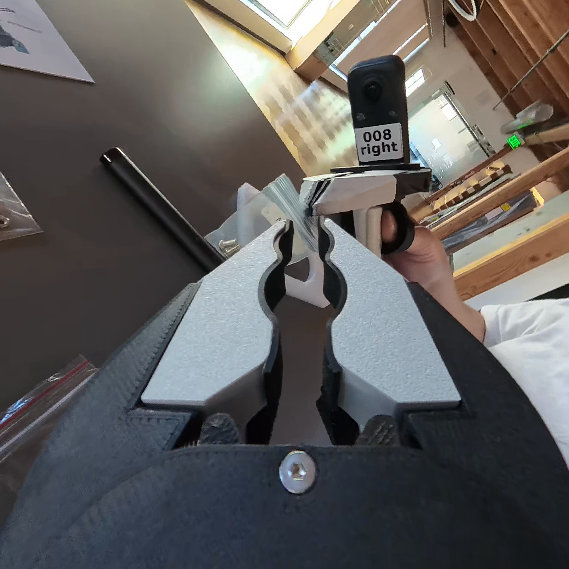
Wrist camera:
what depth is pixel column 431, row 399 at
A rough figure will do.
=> 7 cm
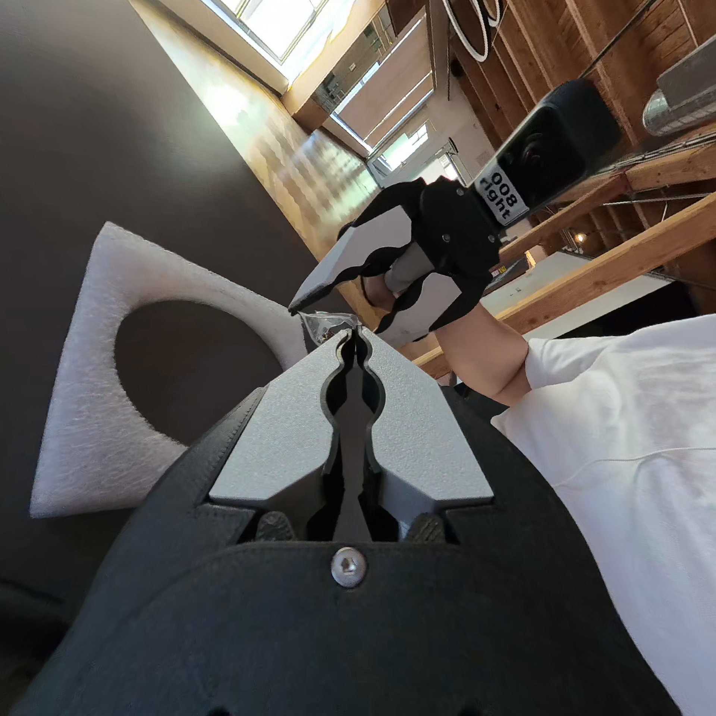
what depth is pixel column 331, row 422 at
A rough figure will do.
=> 8 cm
